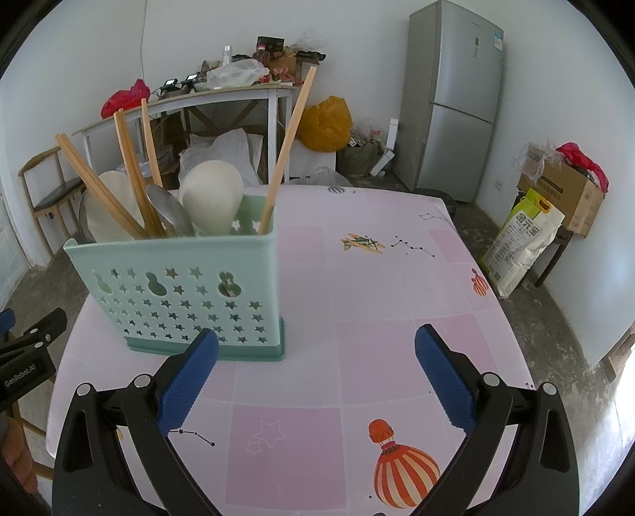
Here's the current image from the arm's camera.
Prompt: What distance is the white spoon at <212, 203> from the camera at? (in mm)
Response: ~168 mm

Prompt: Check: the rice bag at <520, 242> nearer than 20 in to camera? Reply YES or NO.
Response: NO

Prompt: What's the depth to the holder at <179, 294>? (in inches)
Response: ~6.4 in

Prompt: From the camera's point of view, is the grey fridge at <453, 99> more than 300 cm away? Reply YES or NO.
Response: NO

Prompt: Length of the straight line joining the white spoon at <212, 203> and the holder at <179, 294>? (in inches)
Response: ~2.9 in

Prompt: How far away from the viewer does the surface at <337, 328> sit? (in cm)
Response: ~26.3 cm

